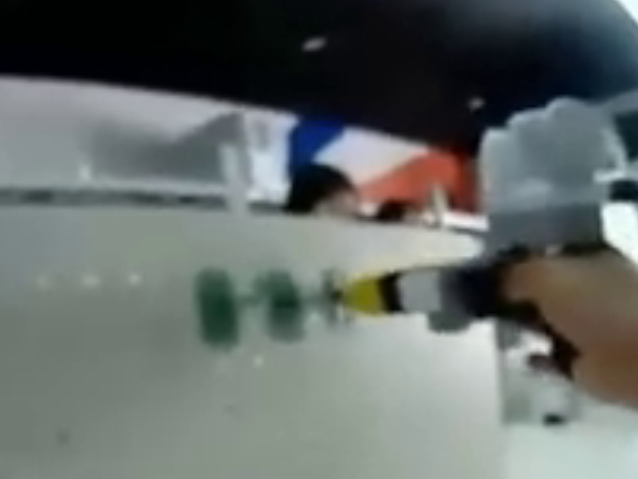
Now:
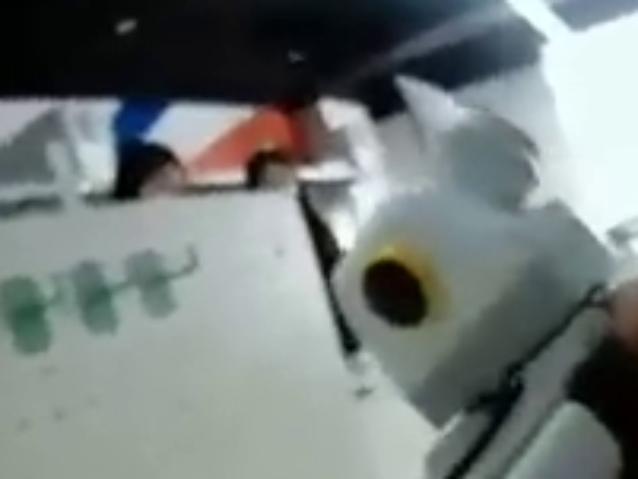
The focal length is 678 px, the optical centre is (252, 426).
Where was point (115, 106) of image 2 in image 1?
[293, 121]
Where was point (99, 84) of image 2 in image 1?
[280, 97]
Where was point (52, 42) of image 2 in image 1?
[238, 48]
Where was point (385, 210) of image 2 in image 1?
moved
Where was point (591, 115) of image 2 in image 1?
out of view
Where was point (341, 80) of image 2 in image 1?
hidden
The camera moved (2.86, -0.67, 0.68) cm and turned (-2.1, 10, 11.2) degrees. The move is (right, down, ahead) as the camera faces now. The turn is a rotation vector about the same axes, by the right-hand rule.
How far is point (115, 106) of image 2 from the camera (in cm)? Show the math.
Same point in image 1: (293, 121)
Lens distortion: too large to triangulate
Depth: about 359.4 cm
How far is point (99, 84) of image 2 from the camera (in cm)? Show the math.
Same point in image 1: (280, 97)
Lens distortion: too large to triangulate
Depth: about 333.3 cm
